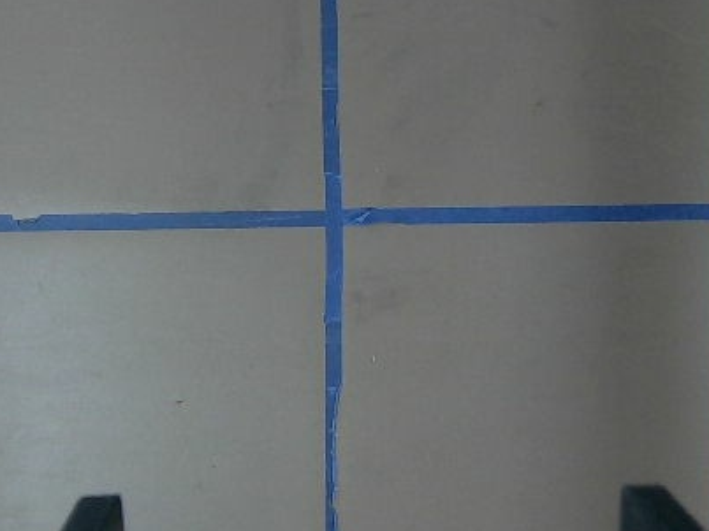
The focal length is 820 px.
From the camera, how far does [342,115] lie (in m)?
0.48

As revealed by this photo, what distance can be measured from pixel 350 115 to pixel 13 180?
0.20 m

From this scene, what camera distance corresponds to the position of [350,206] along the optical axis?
0.49m

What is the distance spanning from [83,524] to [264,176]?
0.36m

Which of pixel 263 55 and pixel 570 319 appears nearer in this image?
pixel 263 55

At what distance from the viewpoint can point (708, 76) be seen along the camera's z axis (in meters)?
0.50

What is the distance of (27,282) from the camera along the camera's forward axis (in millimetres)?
476

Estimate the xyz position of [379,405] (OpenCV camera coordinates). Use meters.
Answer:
(0.014, 0.084, 0.501)

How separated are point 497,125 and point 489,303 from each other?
0.351 feet

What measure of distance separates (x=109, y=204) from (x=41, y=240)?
0.150 feet

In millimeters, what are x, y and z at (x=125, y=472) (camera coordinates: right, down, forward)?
(-138, 124, 492)

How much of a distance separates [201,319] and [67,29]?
0.19 metres

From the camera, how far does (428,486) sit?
50.9cm

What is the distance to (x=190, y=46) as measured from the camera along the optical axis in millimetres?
471

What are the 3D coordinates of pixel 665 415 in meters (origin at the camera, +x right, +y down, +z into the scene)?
(0.189, 0.091, 0.517)

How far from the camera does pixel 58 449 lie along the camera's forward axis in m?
0.49

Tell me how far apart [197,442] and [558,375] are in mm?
222

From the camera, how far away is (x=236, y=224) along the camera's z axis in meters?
0.48

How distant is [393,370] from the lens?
0.50 meters

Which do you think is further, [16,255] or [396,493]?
[396,493]

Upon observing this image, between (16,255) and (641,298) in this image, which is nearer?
(16,255)
